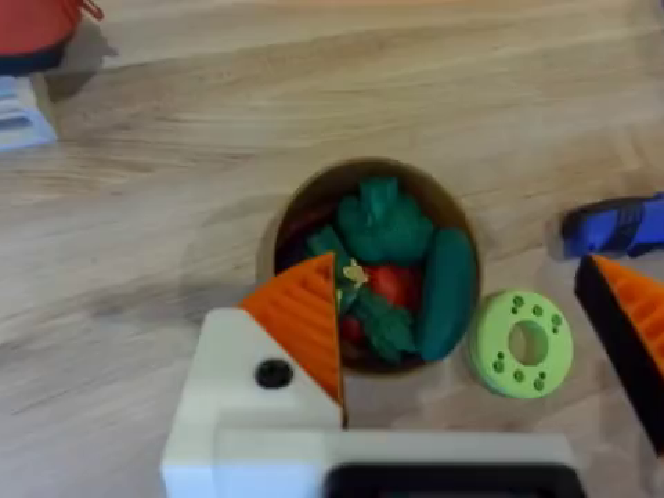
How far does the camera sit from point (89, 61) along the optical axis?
0.385 metres

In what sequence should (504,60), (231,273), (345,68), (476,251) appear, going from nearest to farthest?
(476,251) < (231,273) < (345,68) < (504,60)

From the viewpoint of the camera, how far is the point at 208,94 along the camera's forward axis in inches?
15.89

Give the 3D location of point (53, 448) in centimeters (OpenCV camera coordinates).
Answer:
(-18.4, 13.2, 33.3)

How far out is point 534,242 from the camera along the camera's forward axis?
452 mm

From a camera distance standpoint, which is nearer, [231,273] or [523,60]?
[231,273]

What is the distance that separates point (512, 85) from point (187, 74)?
297mm

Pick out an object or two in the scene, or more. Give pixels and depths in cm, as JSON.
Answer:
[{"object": "bucket", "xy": [378, 208], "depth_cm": 31.9}, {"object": "vegetable", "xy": [450, 292], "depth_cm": 30.7}]

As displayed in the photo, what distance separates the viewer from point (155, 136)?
387 mm

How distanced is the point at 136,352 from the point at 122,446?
2.48 inches

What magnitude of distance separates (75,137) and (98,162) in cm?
2.5

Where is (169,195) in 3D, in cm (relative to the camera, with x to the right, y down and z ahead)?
(-12.2, -4.0, 38.2)

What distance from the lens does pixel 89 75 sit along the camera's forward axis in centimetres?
38.4

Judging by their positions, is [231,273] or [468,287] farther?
[231,273]

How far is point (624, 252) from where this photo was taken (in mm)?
453

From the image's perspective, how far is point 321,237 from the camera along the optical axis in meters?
0.331

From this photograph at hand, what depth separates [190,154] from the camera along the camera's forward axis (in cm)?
39.1

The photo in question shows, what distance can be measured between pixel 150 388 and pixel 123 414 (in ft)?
0.077
